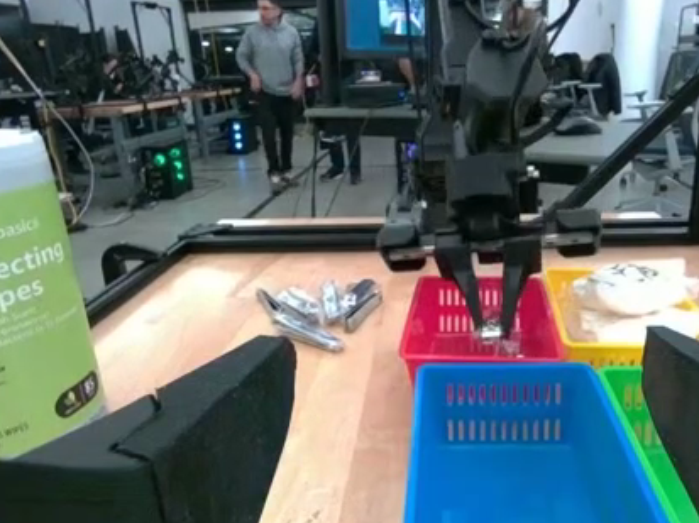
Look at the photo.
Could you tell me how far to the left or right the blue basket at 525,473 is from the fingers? Right by 5.9 cm.
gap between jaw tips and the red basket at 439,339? 42.5 cm.
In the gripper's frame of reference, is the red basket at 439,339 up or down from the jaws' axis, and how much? Down by 20.6 cm.
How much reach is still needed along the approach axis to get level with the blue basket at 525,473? 18.3 cm.
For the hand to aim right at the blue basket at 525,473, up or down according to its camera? Down.
